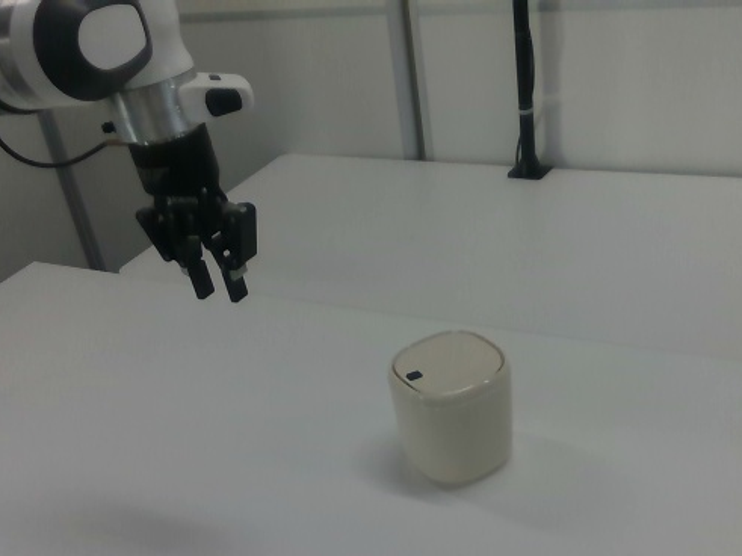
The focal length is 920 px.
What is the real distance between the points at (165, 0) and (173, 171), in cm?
14.7
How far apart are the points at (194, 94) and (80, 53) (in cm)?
12.9
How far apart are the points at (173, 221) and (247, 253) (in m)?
0.078
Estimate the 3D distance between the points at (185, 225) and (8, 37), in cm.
24.7
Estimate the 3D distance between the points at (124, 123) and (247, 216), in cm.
13.7
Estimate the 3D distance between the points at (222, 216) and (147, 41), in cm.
18.6
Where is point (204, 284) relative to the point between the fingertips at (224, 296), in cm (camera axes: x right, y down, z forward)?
-2.1, -1.3, 0.3
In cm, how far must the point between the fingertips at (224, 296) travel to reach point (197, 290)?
2.9
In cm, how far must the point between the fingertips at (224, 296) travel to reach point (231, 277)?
3.9
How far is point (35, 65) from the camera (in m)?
0.709
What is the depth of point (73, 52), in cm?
70.9
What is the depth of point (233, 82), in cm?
84.0
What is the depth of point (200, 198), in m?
0.878
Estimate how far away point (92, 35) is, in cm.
71.8
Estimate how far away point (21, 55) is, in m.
0.709
